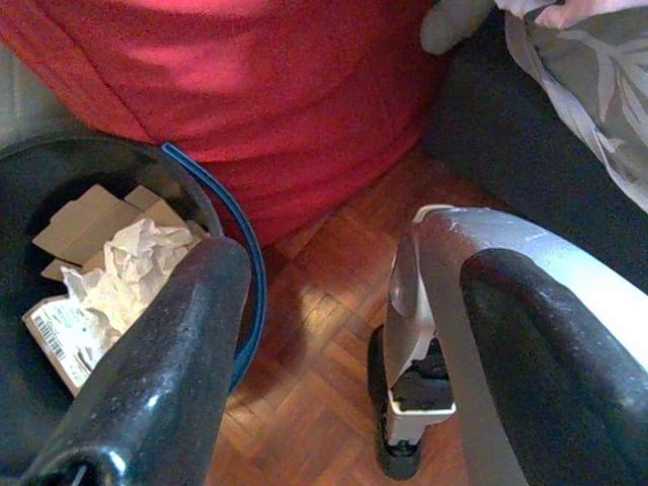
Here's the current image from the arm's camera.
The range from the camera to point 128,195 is 17.4 inches.
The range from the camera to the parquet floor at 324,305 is 23.2 inches.
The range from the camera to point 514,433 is 3.0 inches.
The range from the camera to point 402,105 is 21.5 inches.
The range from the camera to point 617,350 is 2.4 inches.
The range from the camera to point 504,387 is 3.2 inches.
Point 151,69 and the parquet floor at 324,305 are 15.5 inches apart.
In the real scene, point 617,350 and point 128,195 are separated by 18.2 inches, point to point.
